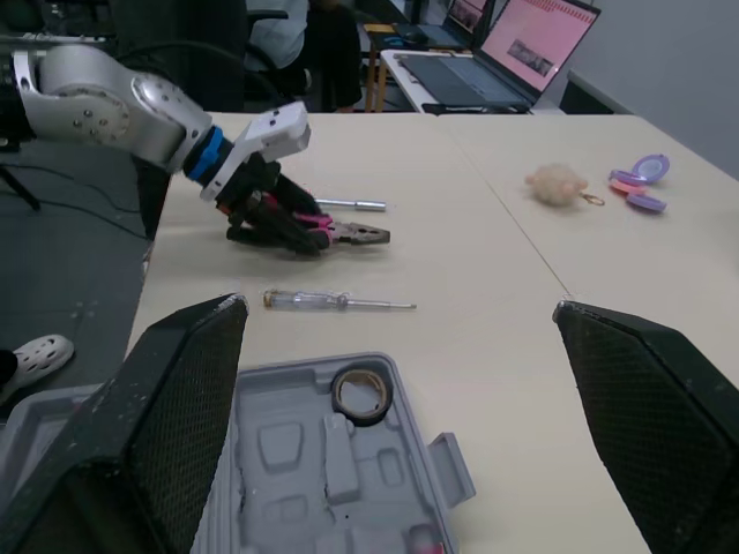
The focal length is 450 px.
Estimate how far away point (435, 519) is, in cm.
25.1
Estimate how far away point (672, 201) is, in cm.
58.8
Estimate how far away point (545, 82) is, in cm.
98.4
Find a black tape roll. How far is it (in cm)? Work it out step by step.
Position in the image: (358, 375)
Edge pixels: (331, 397), (392, 397)
Size in pixels = 392 − 331 = 61 px
True size ≈ 4.1 cm
Distance from the camera = focal length × true size / size in pixels = 450 × 4.1 / 61 = 30.2 cm
